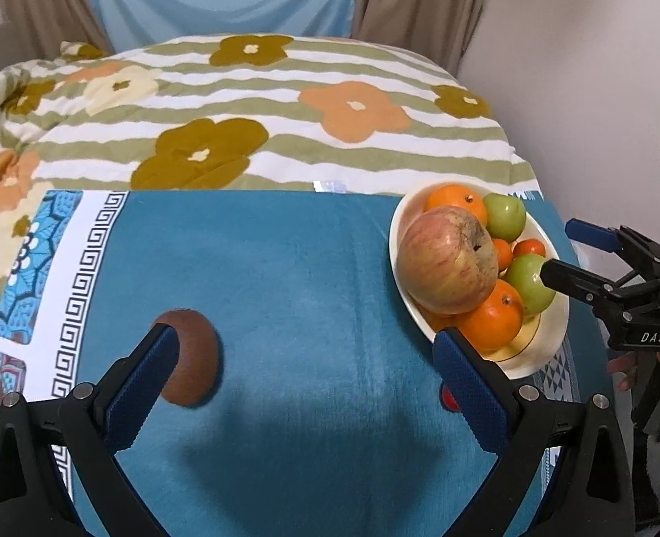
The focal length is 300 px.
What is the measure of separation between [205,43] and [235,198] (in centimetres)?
94.5

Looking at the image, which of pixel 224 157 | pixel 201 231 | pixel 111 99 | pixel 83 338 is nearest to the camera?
pixel 83 338

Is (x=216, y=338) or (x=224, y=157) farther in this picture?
(x=224, y=157)

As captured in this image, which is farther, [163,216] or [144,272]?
[163,216]

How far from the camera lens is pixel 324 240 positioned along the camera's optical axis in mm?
263

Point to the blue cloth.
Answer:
(310, 274)

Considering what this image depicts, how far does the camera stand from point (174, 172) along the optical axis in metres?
0.516

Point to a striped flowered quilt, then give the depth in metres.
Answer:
(261, 137), 0.579 metres

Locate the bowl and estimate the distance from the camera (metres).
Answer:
(550, 348), 0.204 metres

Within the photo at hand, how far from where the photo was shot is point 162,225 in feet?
0.803

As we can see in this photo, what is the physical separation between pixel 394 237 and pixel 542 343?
17.1cm

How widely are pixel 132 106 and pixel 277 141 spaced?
1.489ft

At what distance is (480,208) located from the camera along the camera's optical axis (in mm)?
240

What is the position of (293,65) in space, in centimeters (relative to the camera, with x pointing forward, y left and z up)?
(75.5, 9.9, 60.7)

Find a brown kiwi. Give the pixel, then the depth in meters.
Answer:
(190,358), 0.166 meters

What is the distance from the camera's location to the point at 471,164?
63.4cm

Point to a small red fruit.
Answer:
[449,397]

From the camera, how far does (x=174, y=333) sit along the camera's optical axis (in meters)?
0.100

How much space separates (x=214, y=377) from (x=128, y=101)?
83.0 centimetres

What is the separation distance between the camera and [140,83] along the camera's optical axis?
639 mm

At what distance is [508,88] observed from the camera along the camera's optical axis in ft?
2.715

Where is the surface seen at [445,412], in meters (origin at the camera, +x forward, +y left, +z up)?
(0.202, -0.090, -0.112)
